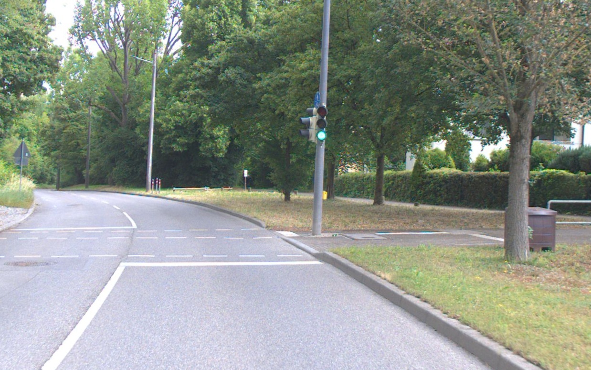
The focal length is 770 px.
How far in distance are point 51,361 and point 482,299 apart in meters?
4.63

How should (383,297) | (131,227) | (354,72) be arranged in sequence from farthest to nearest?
1. (354,72)
2. (131,227)
3. (383,297)

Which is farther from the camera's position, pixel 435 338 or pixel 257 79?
pixel 257 79

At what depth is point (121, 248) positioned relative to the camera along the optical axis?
1602cm

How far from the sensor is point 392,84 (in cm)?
2344

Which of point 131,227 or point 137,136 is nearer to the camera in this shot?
point 131,227

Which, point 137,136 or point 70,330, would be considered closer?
point 70,330

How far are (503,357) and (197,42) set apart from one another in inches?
2251

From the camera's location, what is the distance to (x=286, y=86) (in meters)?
27.8

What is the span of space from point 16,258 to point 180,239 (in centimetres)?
498

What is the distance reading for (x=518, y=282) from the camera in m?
9.73

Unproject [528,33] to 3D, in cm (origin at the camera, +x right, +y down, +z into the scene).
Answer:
(296, -184, 986)

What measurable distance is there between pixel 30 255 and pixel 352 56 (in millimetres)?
16908

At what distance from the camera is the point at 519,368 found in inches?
236

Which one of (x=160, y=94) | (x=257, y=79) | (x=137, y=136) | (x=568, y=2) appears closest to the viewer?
(x=568, y=2)

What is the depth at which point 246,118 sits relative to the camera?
2979 centimetres

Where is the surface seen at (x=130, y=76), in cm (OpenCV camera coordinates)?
(-1551, -971, 7181)

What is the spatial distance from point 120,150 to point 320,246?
188 feet

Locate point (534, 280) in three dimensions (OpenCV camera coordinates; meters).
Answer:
(3.20, 1.21, 10.38)

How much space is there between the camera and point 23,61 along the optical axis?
1249 inches

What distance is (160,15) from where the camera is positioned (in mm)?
66443

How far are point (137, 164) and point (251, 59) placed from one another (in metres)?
43.0

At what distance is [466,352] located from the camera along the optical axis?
696 centimetres
